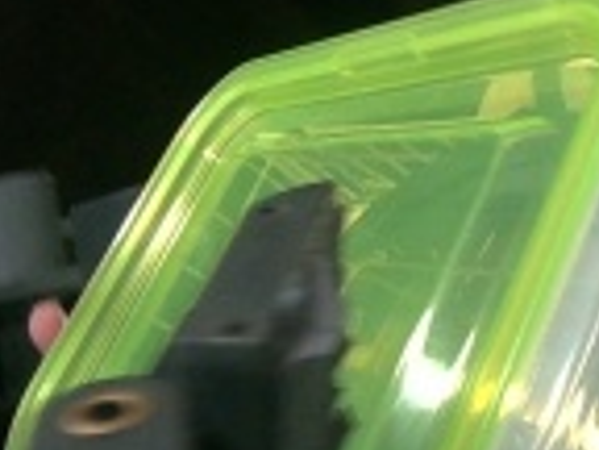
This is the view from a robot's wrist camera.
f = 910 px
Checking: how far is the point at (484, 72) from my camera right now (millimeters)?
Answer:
about 180 mm
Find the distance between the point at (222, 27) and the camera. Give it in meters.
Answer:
about 1.362 m
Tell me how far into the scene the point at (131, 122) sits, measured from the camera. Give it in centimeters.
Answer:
about 130.5 cm
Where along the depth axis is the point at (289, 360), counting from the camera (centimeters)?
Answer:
about 7.8 cm
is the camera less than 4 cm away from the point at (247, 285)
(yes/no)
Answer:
no
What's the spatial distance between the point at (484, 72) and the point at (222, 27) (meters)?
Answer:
about 1.220 m
